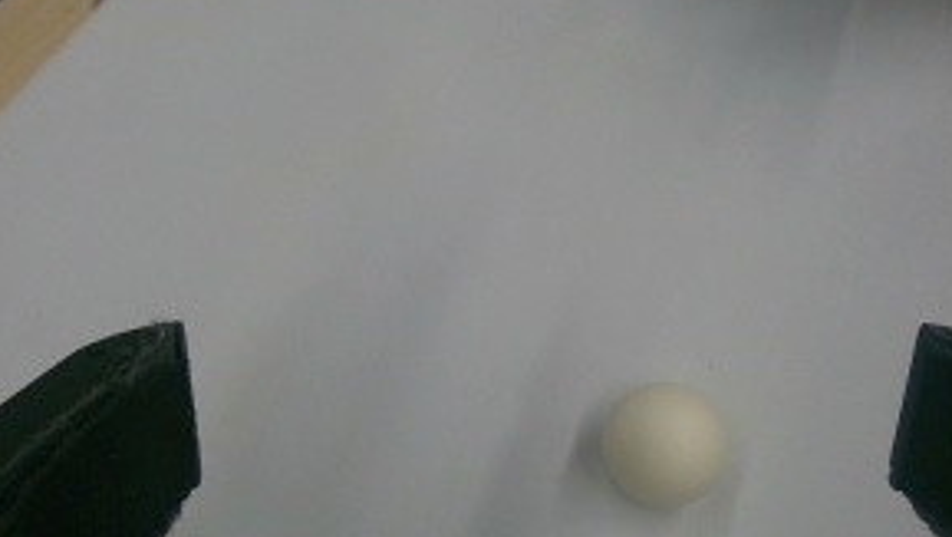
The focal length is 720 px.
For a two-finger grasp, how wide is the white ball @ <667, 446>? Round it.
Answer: Close to 4 cm.
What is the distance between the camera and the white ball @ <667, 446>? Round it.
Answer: It's about 22 cm away.
